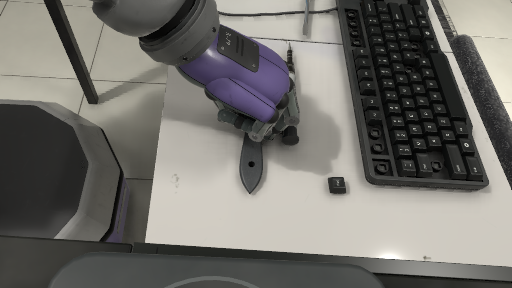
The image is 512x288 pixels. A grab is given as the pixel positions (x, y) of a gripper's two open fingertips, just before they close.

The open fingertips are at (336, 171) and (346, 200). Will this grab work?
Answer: Yes

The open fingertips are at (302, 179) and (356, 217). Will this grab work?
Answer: No

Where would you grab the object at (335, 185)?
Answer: [[318, 186], [353, 186]]

